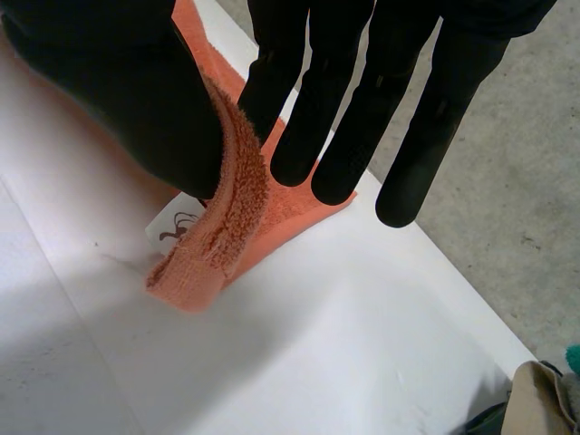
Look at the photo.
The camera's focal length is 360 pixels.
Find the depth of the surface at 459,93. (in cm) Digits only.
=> 11.1
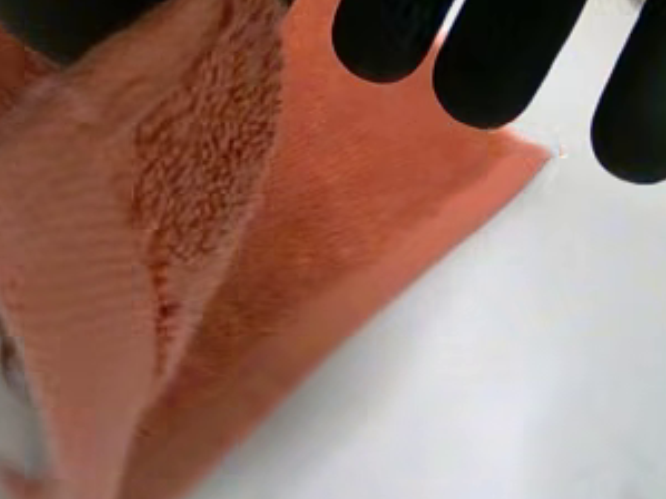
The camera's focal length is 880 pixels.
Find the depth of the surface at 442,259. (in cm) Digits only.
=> 31.2
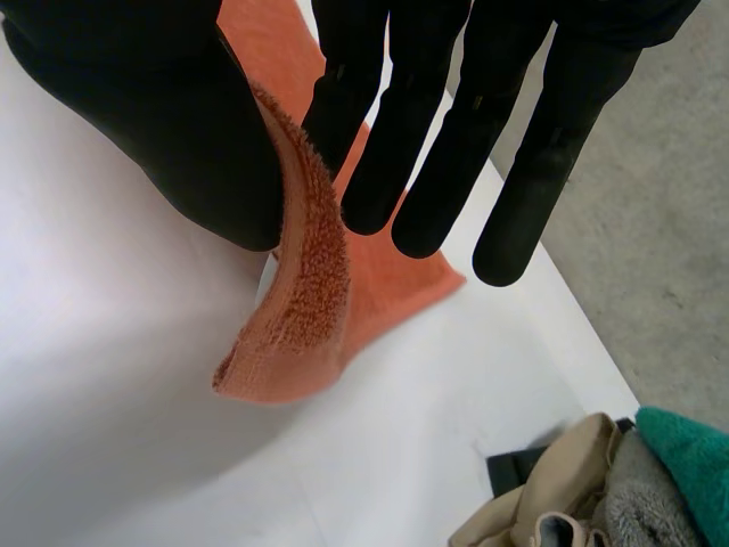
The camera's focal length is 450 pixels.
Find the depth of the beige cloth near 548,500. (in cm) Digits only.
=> 30.3
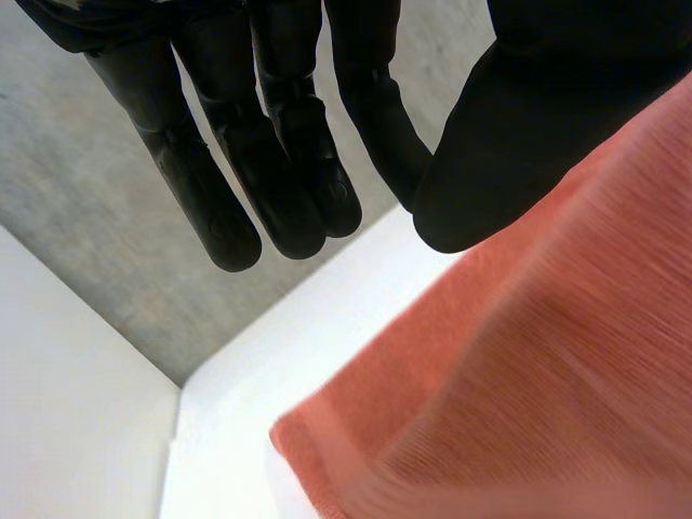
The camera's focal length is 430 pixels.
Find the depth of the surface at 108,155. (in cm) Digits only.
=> 60.4
